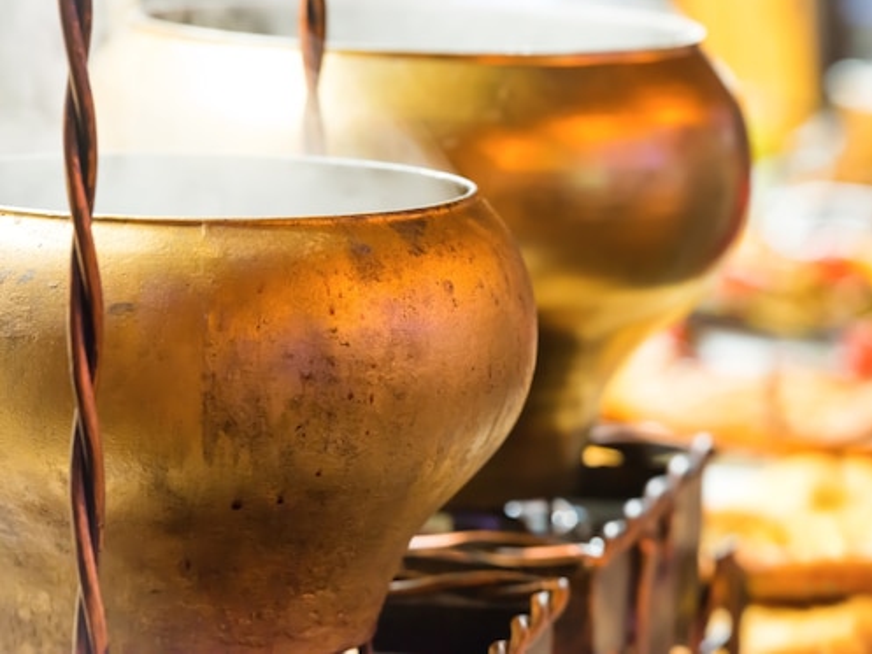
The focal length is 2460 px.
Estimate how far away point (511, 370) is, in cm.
84.4
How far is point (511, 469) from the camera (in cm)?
103.7
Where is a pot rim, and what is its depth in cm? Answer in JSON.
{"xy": [490, 51], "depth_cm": 103.4}
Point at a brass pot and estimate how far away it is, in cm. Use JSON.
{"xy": [502, 123], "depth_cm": 98.7}
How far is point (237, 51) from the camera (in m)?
0.979
